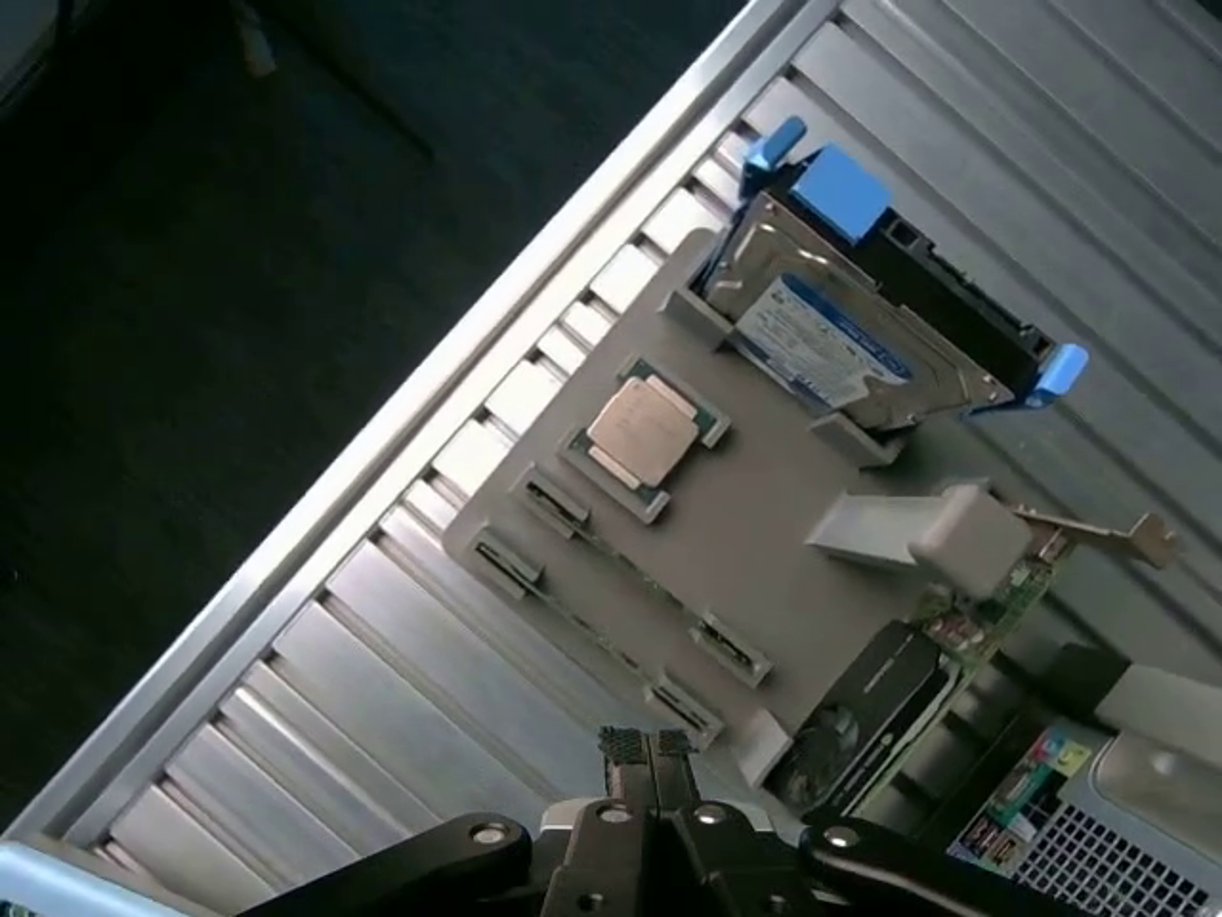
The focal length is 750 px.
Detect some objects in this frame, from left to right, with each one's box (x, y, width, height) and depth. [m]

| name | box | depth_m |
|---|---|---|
| gray plastic tray | [445, 231, 483, 512] | 0.367 |
| cpu processor | [565, 357, 164, 166] | 0.356 |
| hard drive | [697, 145, 389, 289] | 0.248 |

